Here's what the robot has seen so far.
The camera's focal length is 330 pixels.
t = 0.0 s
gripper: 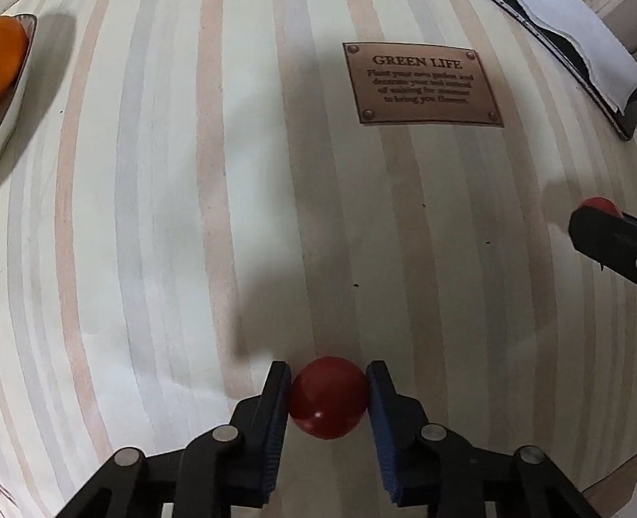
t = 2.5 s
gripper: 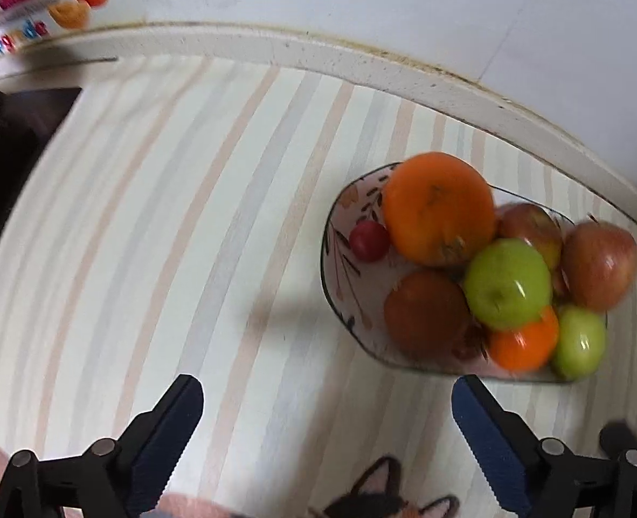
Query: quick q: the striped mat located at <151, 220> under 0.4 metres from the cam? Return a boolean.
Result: true
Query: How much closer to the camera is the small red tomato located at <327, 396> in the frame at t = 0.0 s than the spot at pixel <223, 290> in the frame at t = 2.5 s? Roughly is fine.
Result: 0.13 metres
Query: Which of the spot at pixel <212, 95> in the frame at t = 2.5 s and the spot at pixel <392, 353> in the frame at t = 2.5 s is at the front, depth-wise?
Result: the spot at pixel <392, 353> in the frame at t = 2.5 s
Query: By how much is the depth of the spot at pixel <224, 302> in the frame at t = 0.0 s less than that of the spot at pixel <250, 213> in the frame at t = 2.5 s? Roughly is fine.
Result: 0.12 metres
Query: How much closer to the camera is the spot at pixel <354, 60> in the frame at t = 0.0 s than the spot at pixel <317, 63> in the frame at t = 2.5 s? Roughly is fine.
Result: 0.16 metres
